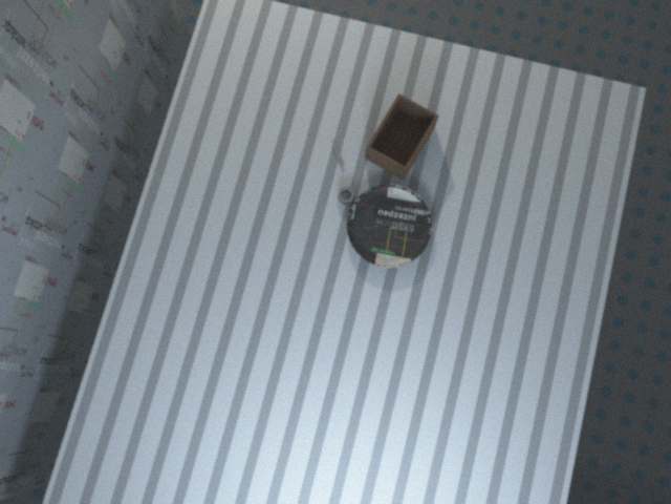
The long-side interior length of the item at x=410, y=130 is 10 cm.
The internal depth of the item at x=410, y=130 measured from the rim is 5 cm.
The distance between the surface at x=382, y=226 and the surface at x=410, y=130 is 17 cm.
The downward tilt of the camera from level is 79 deg.
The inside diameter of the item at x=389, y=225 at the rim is 14 cm.
